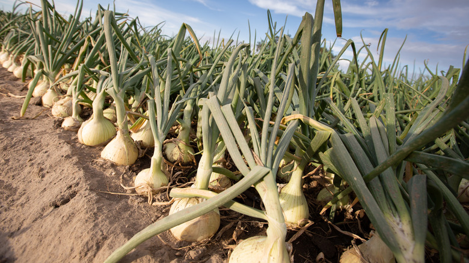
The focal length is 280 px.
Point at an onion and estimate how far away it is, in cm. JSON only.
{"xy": [195, 224], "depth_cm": 50.2}
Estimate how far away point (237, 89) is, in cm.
61.0
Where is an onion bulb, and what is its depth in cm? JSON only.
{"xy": [294, 200], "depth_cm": 53.9}
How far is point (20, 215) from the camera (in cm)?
54.0
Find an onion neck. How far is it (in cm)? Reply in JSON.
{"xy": [121, 114], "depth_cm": 72.9}
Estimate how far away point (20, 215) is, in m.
0.54
